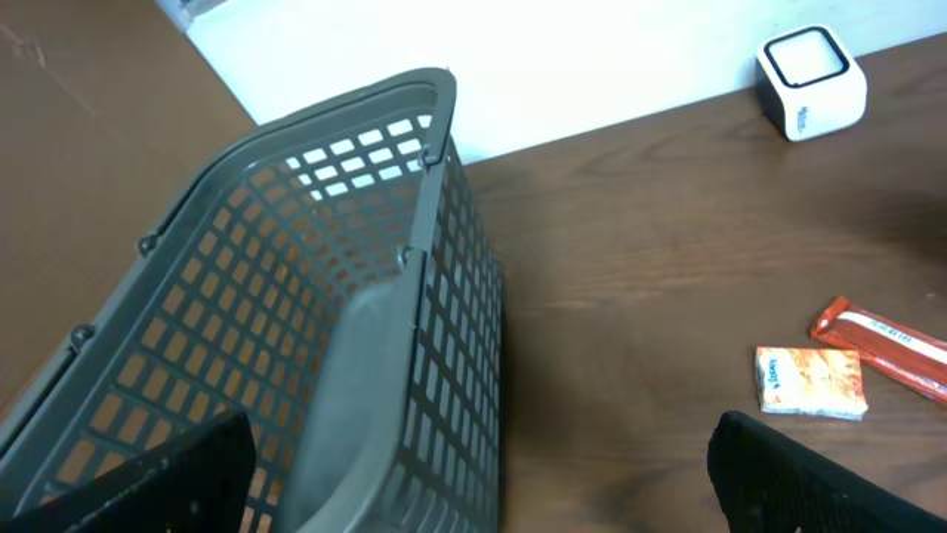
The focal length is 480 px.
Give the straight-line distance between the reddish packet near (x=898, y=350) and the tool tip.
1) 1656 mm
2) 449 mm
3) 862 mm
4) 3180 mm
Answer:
2
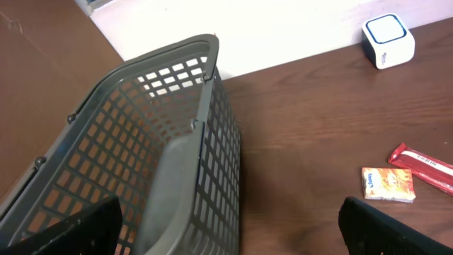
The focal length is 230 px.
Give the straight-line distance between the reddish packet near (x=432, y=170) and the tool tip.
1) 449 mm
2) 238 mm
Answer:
1
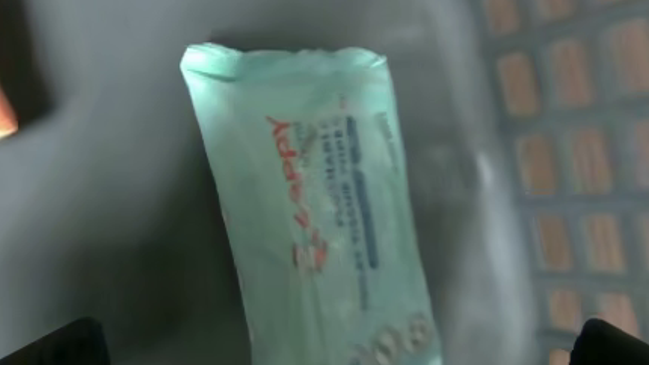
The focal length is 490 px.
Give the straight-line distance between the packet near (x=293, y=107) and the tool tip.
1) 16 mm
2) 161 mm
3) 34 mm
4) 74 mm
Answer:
4
